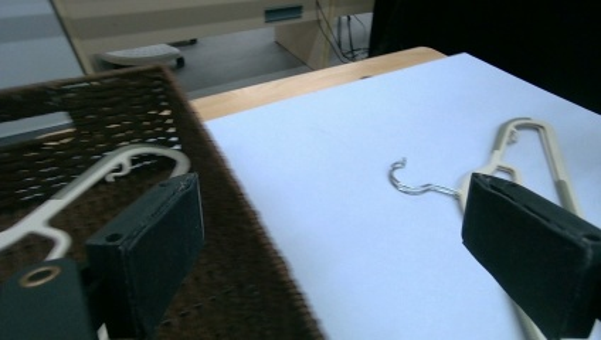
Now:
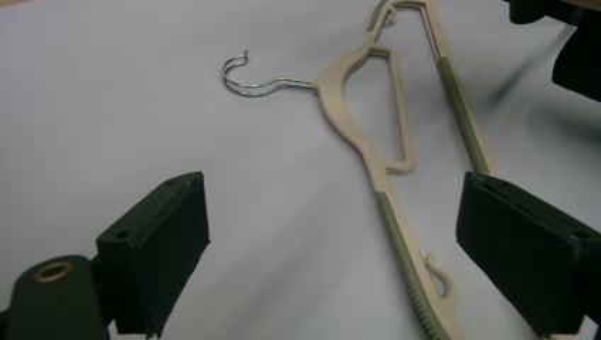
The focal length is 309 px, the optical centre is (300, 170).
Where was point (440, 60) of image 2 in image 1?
[558, 182]
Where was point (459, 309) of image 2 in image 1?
out of view
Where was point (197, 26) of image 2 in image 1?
[365, 132]
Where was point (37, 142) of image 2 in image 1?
[284, 208]
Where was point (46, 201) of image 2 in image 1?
[297, 248]
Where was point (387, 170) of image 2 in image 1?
hidden
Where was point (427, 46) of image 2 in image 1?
[546, 167]
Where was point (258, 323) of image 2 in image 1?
out of view
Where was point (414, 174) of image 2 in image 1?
hidden
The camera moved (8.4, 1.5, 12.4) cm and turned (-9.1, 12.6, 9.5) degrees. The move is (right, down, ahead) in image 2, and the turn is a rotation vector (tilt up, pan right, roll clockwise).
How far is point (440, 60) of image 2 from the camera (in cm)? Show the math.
Match in image 1: (558, 182)
Lens distortion: small
Corrected for the turn = (558, 182) rotated by (9.1, -12.6, -9.5) degrees = (457, 102)
Shift in y = 102 - 60 = 42 px
Pixels from centre = 102 - 170 = -68 px
Depth = (focal length * move down - pixels from centre * move ahead) / shift = (309 * 1.5 - (-68) * 12.4) / 42 = (463.5 - (-843.2)) / 42 = 1306.7 / 42 = 31.1 cm
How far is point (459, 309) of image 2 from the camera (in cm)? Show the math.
Match in image 1: out of view, so can't triangulate
Depth ≈ 15.9 cm
